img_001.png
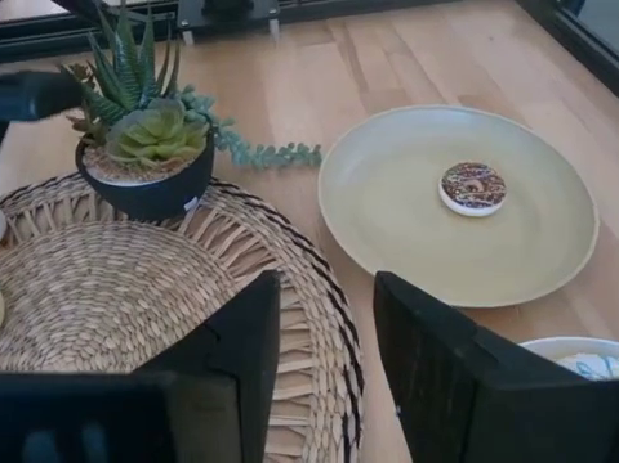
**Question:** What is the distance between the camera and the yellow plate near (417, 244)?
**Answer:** 31.1 cm

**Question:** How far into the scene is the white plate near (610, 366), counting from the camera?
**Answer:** 22.7 cm

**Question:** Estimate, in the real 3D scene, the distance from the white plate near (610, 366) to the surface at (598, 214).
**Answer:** 14.7 cm

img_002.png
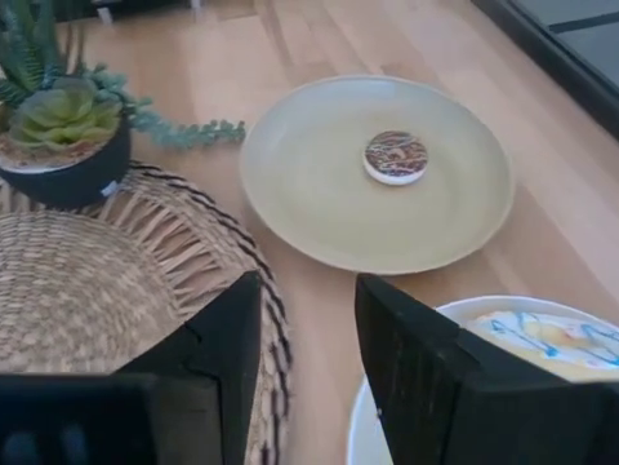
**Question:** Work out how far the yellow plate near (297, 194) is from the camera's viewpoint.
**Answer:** 31.9 cm

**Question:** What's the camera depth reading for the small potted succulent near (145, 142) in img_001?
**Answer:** 27.6 cm

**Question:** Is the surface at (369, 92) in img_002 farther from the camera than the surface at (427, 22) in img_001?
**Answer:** no

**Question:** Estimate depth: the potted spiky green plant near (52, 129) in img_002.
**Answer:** 24.5 cm

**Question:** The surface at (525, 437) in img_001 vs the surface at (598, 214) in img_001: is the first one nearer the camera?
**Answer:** yes

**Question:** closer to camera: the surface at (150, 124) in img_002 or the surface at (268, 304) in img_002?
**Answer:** the surface at (268, 304) in img_002

